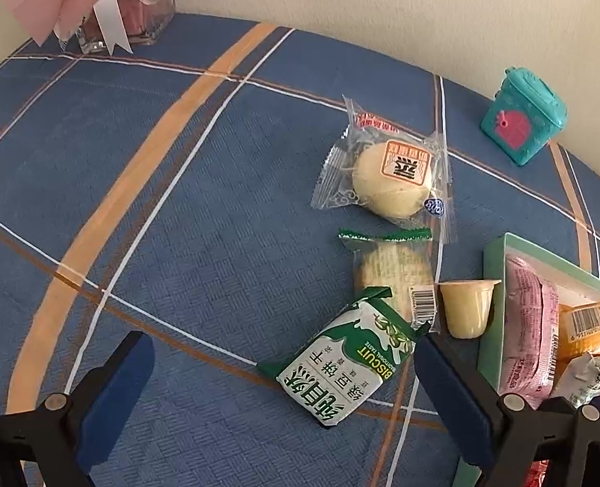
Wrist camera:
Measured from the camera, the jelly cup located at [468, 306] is 179 mm away.
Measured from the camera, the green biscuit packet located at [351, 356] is 146 mm away.
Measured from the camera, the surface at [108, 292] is 166 mm away.
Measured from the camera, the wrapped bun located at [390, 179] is 198 mm away.
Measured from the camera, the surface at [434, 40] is 344 mm away.
